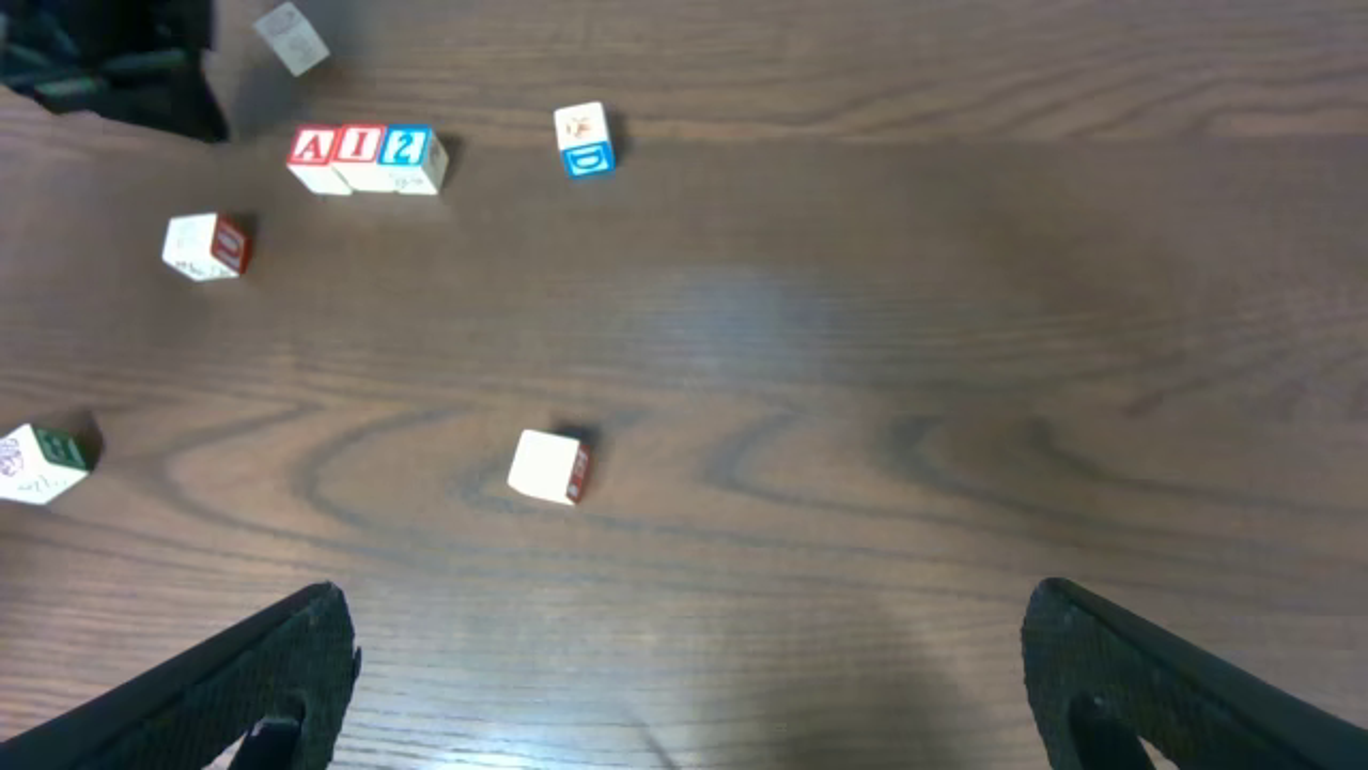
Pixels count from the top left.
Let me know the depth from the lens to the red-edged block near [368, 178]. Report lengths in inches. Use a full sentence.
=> The red-edged block near [368, 178] has a depth from the camera of 17.2 in.
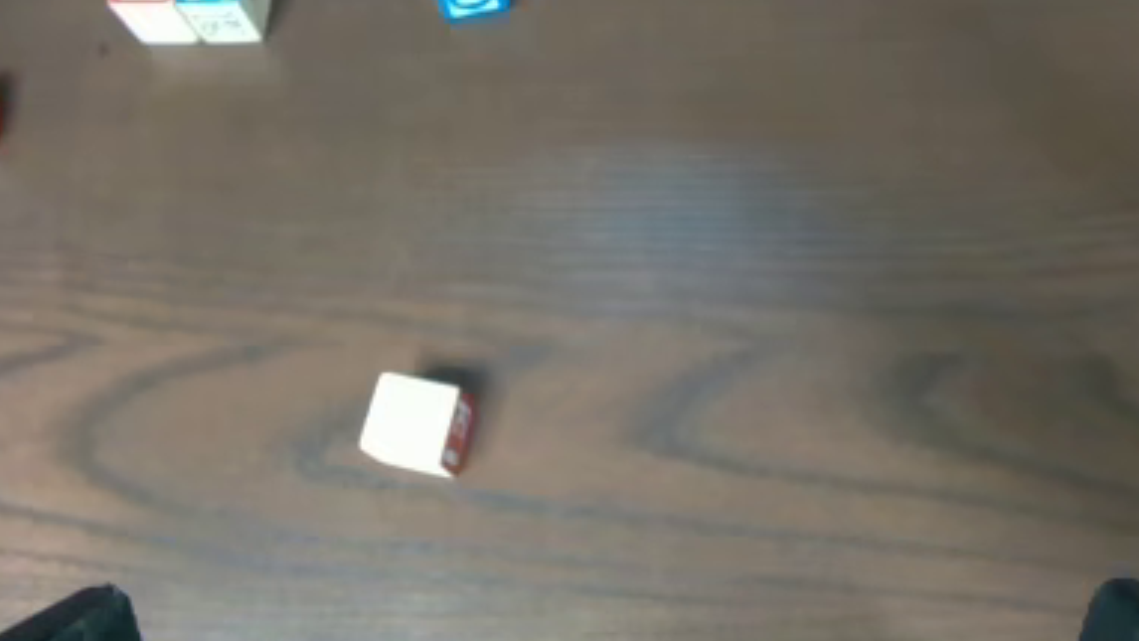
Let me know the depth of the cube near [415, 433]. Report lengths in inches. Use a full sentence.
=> The cube near [415, 433] has a depth from the camera of 13.9 in.
